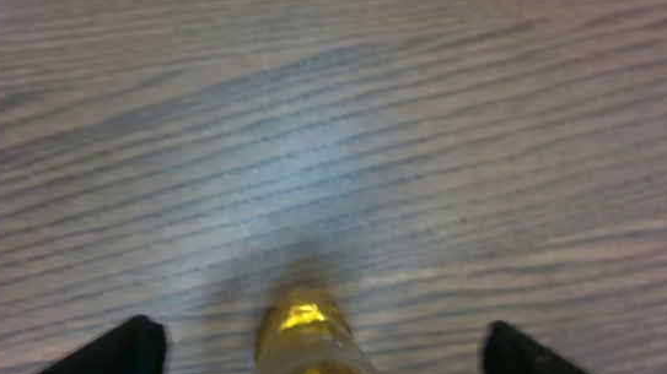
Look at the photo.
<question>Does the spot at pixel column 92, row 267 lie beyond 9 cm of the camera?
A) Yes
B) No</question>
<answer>A</answer>
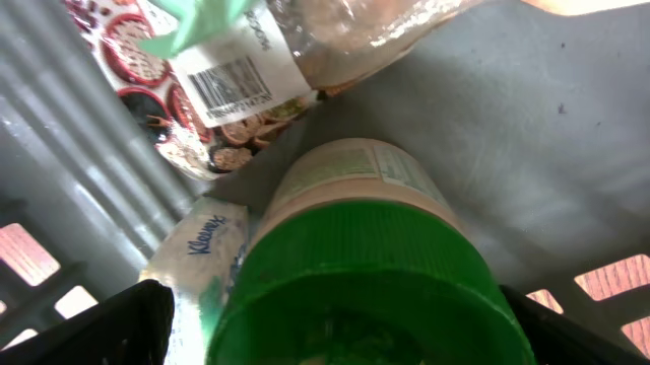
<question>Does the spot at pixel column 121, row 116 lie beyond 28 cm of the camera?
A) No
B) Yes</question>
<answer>A</answer>
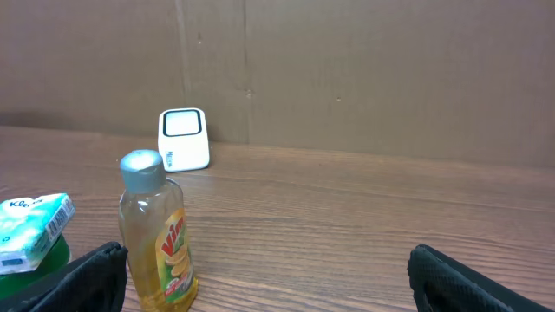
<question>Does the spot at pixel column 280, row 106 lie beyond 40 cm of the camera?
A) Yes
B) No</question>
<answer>A</answer>
